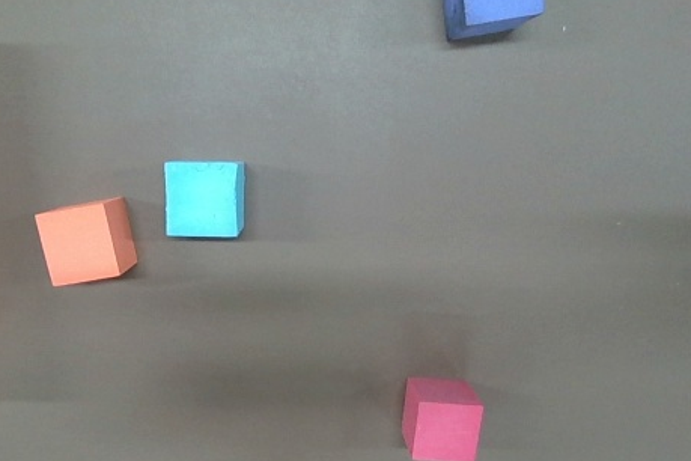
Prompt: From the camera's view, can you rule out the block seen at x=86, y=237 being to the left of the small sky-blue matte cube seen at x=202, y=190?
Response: no

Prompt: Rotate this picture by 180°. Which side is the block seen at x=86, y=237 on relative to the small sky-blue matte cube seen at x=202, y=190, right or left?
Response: right

